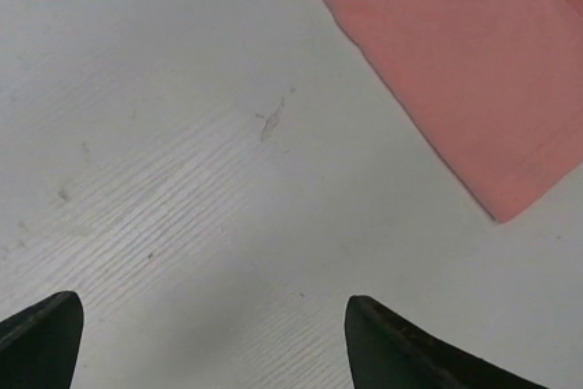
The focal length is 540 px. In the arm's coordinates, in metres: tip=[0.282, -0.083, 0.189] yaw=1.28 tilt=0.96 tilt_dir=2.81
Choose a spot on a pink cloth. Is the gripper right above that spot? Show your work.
Pink cloth: at (519, 24)
Going straight down, the gripper lands at: (206, 294)
Offset right in the picture ≈ 0.191 m
Offset up in the picture ≈ 0.166 m
Picture right, in the arm's axes = (cos(yaw), sin(yaw)) = (cos(1.28), sin(1.28)) = (0.287, 0.958)
Picture up, in the arm's axes = (-sin(yaw), cos(yaw)) = (-0.958, 0.287)
Move = offset right × picture right + offset up × picture up = 0.191 × (0.287, 0.958) + 0.166 × (-0.958, 0.287) = (-0.104, 0.231) m
Goal = tip + move = (0.282, -0.083) + (-0.104, 0.231) = (0.178, 0.148) m
Length of the move = √((-0.104)² + 0.231²) = 0.253 m
Lined up (within 0.02 m)? 0.253 ≥ 0.02, so no
